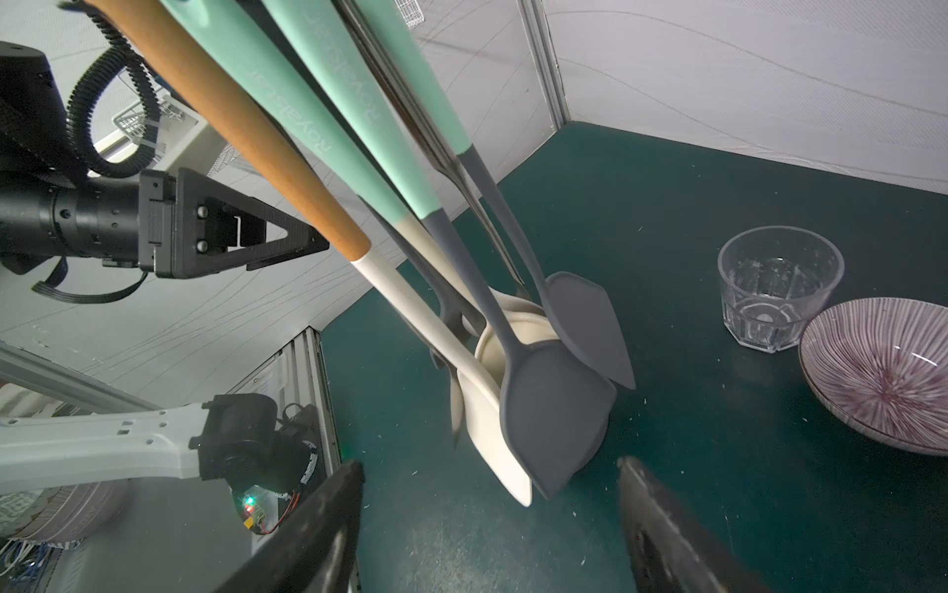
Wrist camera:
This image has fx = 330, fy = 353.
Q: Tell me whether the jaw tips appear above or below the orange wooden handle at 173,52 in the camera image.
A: In the camera image, the jaw tips are below the orange wooden handle at 173,52.
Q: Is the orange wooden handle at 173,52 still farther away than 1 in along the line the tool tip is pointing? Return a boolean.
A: True
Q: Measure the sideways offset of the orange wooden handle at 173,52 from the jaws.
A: 106 mm left, approximately.
